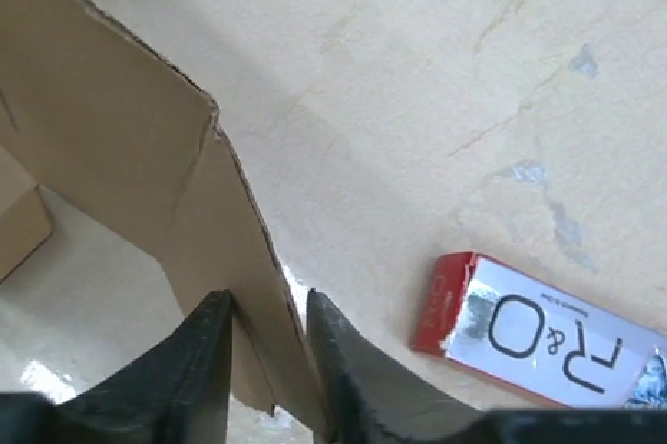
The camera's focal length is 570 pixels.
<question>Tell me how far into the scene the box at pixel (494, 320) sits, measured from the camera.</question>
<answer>240mm</answer>
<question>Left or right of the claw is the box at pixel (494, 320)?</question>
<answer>right</answer>
